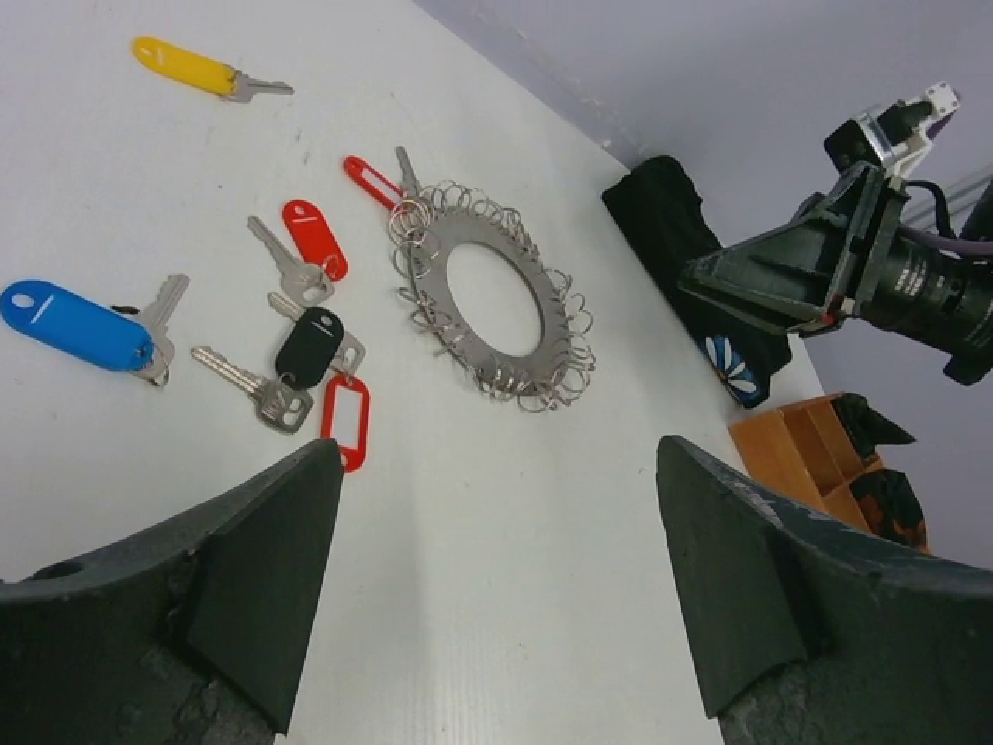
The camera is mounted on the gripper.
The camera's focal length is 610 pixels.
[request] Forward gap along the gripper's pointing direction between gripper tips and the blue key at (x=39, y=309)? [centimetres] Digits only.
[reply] 6.9
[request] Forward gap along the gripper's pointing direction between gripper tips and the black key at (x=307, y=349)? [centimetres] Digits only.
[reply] 10.3
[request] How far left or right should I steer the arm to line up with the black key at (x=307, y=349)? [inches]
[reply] left by 3.4
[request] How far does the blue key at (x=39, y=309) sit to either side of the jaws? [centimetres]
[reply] left by 15.8
